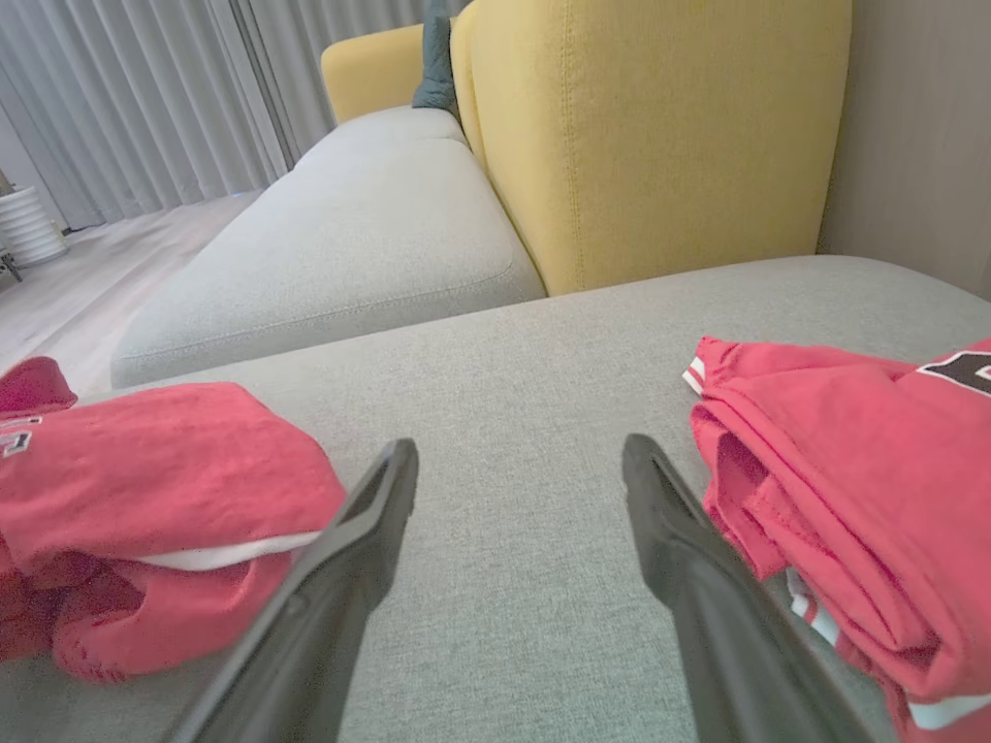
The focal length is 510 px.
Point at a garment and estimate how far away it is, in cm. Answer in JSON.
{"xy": [141, 454], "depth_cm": 19.5}
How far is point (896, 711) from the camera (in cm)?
15.7
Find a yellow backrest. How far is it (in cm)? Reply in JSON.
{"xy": [658, 134], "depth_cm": 48.1}
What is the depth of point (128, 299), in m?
1.906
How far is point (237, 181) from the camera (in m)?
3.359
